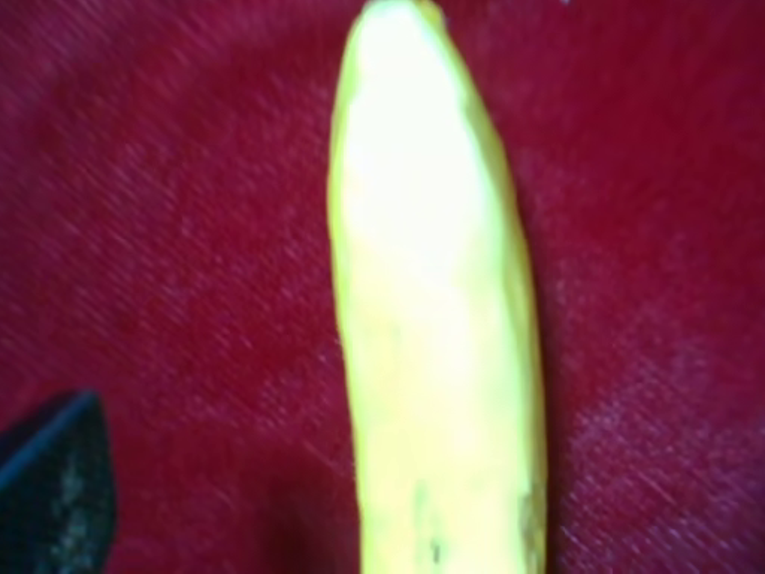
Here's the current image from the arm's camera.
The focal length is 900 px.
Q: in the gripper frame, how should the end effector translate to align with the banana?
0.2 centimetres to the left and 1.0 centimetres up
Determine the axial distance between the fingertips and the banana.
Around 2.8 centimetres
